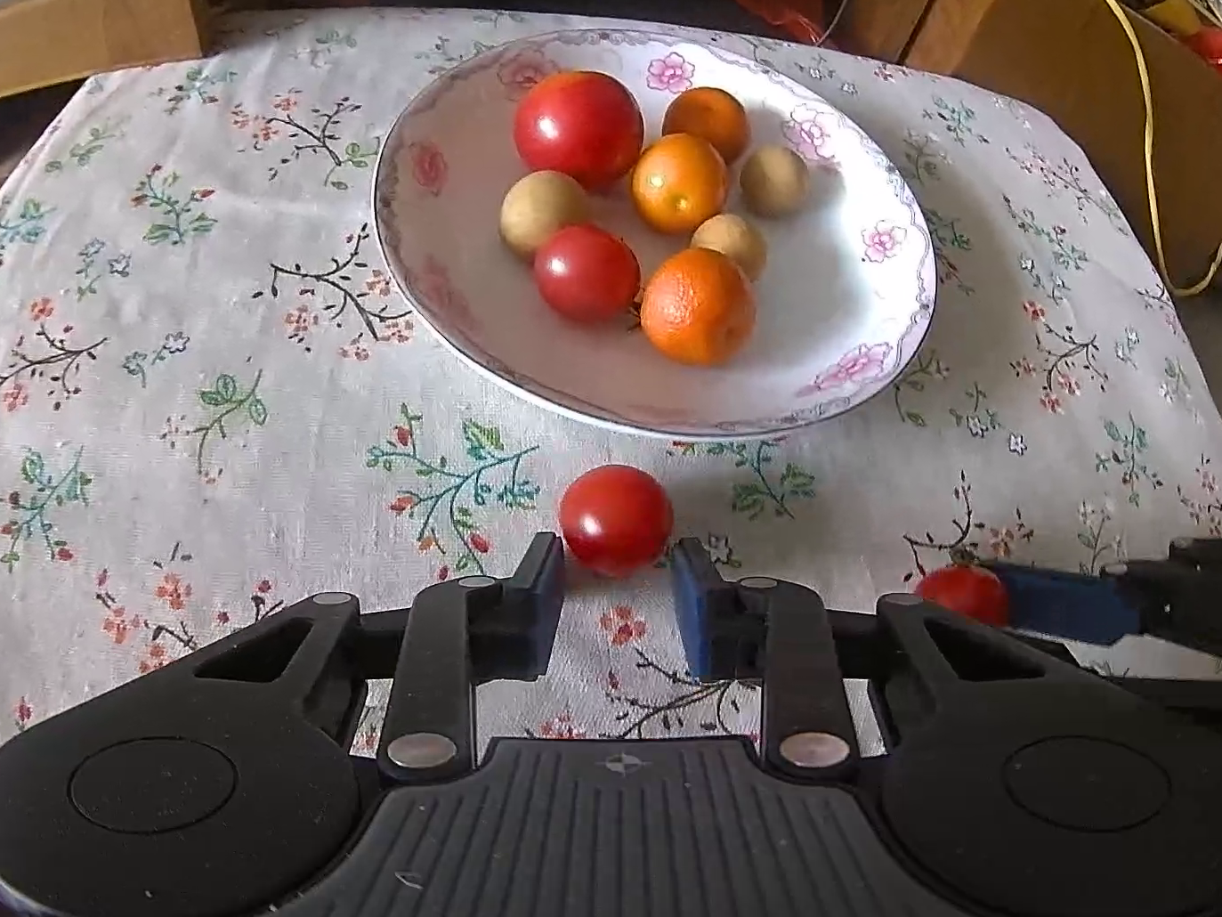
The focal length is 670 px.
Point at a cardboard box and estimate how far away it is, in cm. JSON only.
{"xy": [1096, 58], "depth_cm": 30.5}
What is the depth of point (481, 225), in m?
0.208
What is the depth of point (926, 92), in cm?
32.0
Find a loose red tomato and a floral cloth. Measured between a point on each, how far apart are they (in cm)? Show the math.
Loose red tomato: pixel (616, 518), depth ≈ 15.1 cm
Floral cloth: pixel (180, 352), depth ≈ 17.6 cm
Offset in the image plane ≈ 14.4 cm
Depth offset = 17.6 - 15.1 = 2.5 cm
Straight-line distance = sqrt(offset in the image plane^2 + depth offset^2) = sqrt(14.4^2 + 2.5^2) = 14.6 cm
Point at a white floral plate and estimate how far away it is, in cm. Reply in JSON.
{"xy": [878, 298], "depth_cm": 20.9}
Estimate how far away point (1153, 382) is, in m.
0.239
